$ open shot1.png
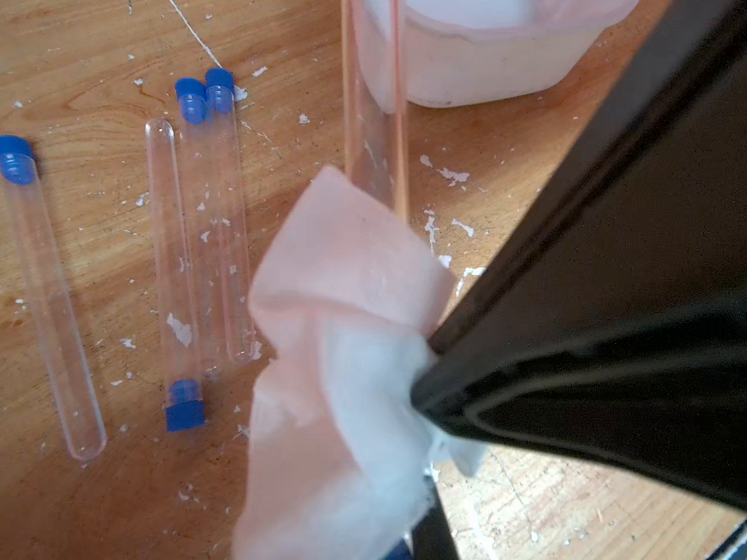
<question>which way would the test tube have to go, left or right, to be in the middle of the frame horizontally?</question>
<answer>right</answer>
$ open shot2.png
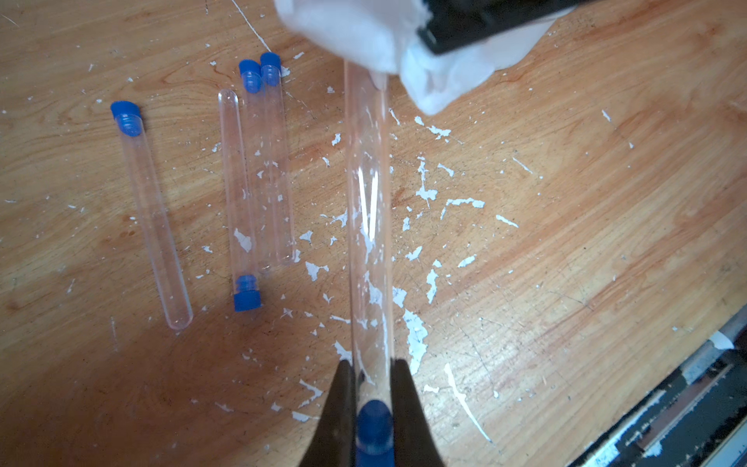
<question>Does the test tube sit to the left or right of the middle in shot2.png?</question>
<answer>left</answer>
